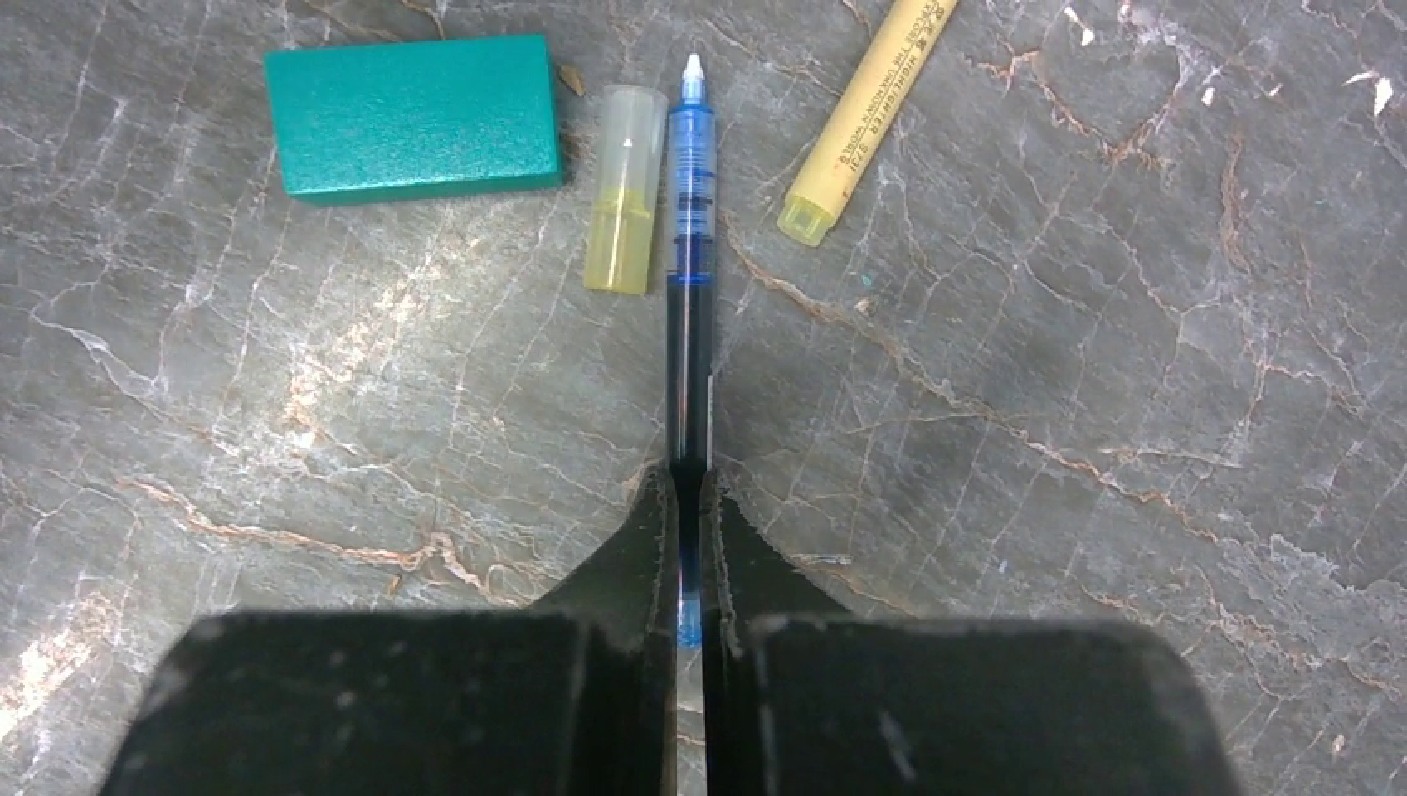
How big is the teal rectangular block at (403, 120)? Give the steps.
Actual size ≈ 5.0 cm
Edge pixels: (273, 130), (555, 109)
Apparent size = √((555 - 273)² + (130 - 109)²) = 283 px
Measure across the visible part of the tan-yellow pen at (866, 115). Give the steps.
Actual size ≈ 1.1 cm
Edge pixels: (839, 100), (888, 127)
Apparent size = √((888 - 839)² + (127 - 100)²) = 56 px
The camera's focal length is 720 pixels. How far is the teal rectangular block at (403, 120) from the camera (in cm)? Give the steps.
Depth = focal length × actual size / apparent size = 720 × 5.0 / 283 = 12.7 cm
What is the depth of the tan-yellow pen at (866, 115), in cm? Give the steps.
Depth = focal length × actual size / apparent size = 720 × 1.1 / 56 = 14.1 cm
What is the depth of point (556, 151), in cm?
13.3
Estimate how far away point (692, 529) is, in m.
0.11
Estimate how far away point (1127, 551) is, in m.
0.17
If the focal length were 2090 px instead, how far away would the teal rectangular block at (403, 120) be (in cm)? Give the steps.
Depth = focal length × actual size / apparent size = 2090 × 5.0 / 283 = 36.9 cm
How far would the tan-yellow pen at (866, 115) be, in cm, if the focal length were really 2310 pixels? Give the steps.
Depth = focal length × actual size / apparent size = 2310 × 1.1 / 56 = 45.4 cm
